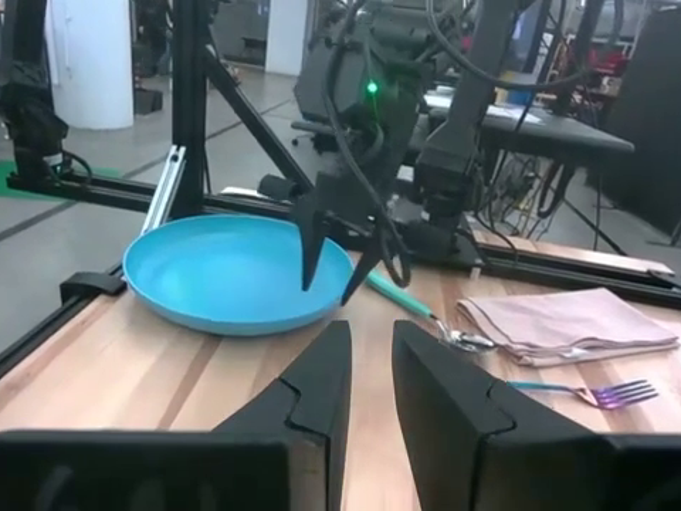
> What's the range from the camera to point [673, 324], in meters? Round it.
Its depth is about 0.60 meters.
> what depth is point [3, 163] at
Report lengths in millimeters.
It's 3135 millimeters away.
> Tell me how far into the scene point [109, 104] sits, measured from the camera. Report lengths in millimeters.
The depth is 3728 millimeters.
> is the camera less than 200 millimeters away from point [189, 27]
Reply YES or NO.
NO
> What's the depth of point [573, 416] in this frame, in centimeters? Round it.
I'd say 41 centimeters.
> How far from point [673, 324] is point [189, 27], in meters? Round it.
Straight line: 0.72 meters.
